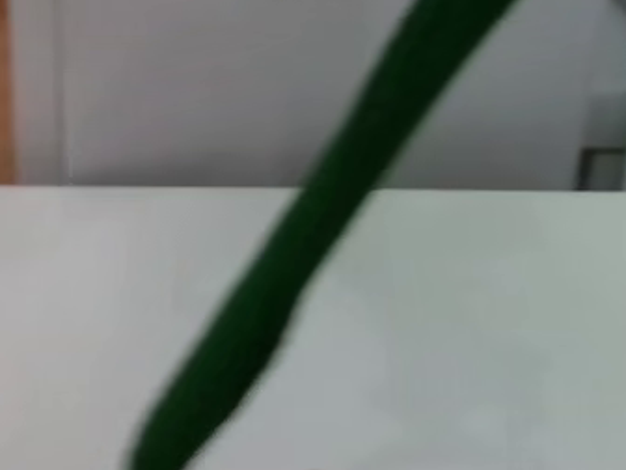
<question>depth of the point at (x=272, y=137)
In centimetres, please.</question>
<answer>approximately 78.3 cm</answer>
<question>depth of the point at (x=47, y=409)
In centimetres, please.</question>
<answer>approximately 52.8 cm</answer>
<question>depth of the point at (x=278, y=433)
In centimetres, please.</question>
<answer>approximately 51.7 cm</answer>
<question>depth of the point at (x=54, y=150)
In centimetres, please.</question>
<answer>approximately 77.1 cm</answer>
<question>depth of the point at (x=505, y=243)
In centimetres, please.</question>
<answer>approximately 69.9 cm</answer>
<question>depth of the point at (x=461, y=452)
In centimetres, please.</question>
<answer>approximately 50.9 cm</answer>
